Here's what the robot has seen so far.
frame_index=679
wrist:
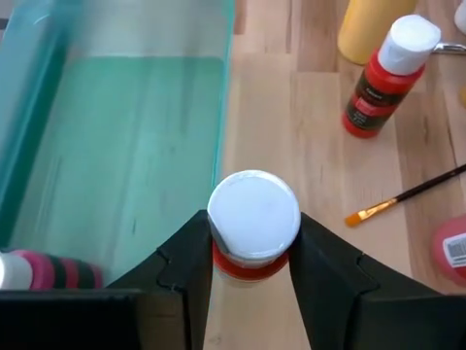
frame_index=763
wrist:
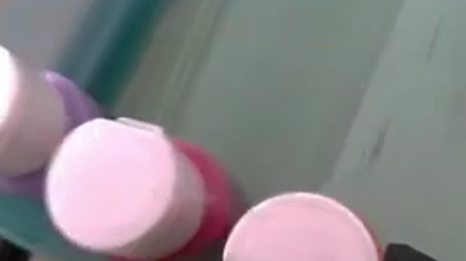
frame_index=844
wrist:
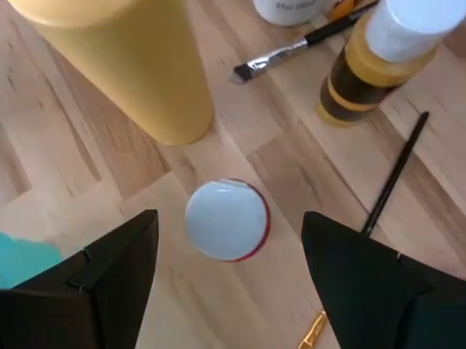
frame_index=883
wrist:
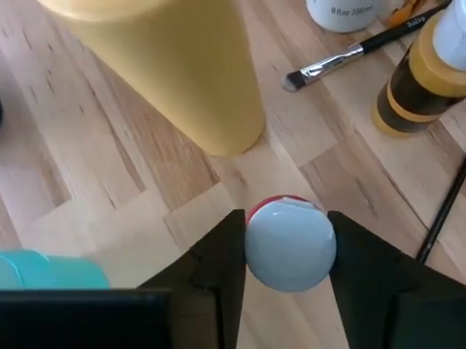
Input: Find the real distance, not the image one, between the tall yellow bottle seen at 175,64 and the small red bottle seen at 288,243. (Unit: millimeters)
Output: 61 mm
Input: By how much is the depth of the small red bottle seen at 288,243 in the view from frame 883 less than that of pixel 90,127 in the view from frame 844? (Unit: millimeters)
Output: 128 mm
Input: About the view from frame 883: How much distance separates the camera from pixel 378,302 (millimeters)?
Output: 65 mm
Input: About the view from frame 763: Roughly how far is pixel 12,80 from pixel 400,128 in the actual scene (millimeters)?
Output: 131 mm
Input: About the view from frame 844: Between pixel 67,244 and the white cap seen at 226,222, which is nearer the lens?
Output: the white cap seen at 226,222
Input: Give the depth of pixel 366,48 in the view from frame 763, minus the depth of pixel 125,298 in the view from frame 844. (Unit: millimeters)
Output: 134 mm
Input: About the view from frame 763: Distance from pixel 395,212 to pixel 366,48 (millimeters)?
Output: 63 mm
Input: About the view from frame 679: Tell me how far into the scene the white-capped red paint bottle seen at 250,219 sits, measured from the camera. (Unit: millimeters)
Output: 89 mm
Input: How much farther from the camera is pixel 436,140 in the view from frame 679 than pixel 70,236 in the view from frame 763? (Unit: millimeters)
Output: 158 mm
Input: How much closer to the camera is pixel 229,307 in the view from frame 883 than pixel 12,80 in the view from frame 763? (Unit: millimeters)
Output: 42 mm
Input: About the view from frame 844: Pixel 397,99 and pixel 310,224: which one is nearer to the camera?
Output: pixel 310,224
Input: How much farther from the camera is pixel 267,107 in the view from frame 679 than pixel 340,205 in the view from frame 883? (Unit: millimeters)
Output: 101 mm
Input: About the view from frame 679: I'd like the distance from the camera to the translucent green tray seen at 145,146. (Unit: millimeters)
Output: 276 mm
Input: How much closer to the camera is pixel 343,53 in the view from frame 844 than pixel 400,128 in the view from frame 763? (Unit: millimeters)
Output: 40 mm
